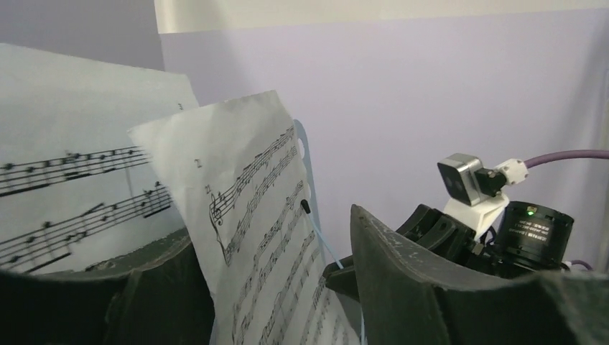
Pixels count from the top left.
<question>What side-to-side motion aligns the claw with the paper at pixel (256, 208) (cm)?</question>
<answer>left by 2.0</answer>
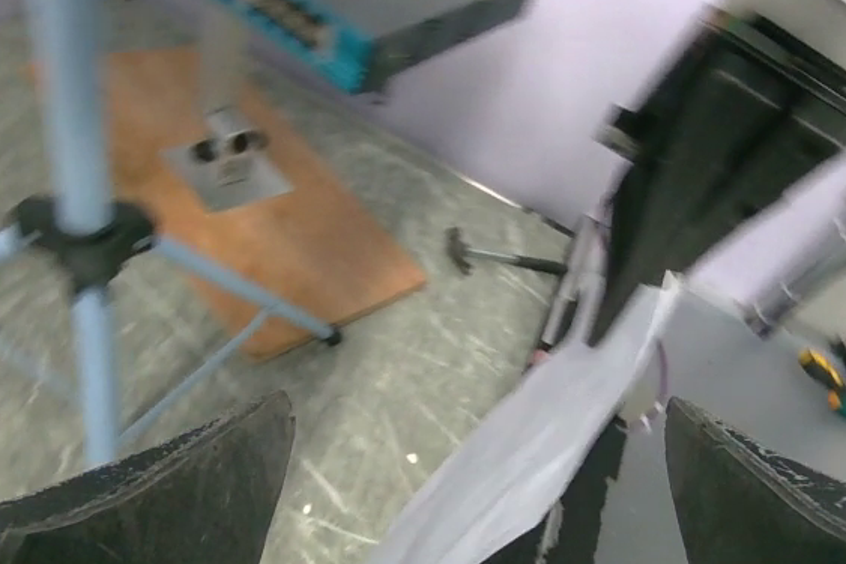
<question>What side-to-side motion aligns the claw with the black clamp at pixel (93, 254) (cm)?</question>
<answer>left by 18.9</answer>
